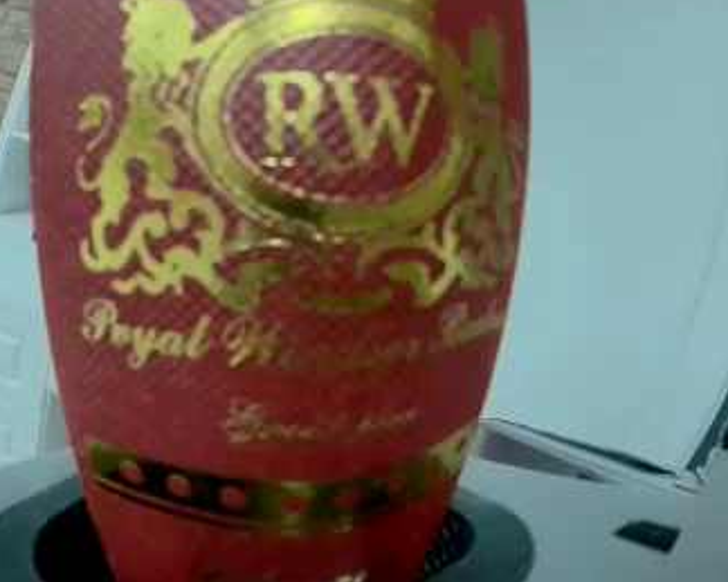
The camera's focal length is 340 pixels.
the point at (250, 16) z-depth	3cm.
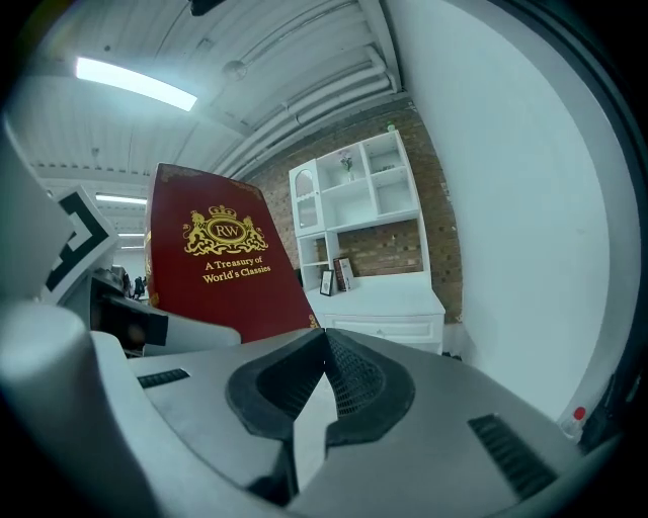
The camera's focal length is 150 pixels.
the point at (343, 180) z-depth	132cm.
